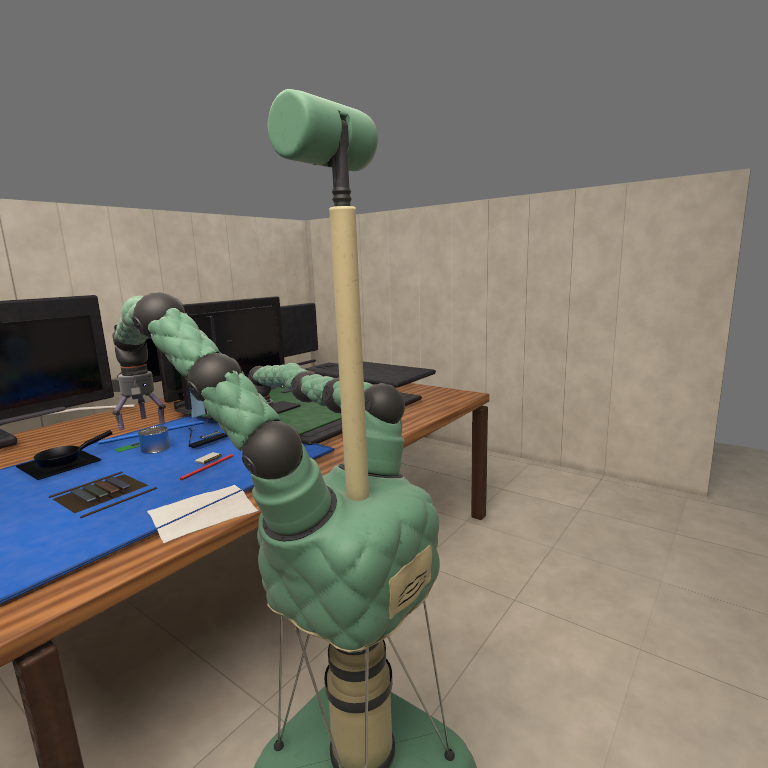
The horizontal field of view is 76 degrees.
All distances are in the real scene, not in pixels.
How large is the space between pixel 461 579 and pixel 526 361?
5.836 ft

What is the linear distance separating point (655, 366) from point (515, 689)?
217.5 cm

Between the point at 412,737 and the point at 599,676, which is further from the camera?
the point at 599,676

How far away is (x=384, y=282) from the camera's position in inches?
164.03

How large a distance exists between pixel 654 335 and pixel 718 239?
2.028 feet

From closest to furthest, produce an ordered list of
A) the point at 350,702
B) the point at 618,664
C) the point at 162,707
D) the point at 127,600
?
1. the point at 350,702
2. the point at 162,707
3. the point at 618,664
4. the point at 127,600

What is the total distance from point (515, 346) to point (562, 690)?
91.90 inches

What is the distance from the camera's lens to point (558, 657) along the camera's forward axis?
6.053ft

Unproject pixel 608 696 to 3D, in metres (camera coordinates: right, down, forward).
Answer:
(0.770, 1.072, 1.673)

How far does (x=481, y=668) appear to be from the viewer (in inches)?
71.14

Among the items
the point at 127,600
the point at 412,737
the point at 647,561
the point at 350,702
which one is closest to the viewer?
the point at 350,702

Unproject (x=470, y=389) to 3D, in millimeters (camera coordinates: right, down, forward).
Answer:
(688, 44, 3880)

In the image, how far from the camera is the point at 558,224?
322.5 cm

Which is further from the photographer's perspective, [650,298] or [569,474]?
[569,474]

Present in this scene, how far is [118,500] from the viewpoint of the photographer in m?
1.57

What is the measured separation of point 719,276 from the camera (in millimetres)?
2765

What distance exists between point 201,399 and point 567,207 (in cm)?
294.3

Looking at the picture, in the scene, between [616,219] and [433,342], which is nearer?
[616,219]

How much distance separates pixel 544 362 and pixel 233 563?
2401 millimetres

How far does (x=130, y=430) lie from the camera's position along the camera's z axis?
91.41 inches

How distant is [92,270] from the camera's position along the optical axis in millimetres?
3161

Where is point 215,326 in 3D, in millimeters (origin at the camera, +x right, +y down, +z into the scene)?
(-976, -333, 2826)

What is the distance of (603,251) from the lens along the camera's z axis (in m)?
3.10
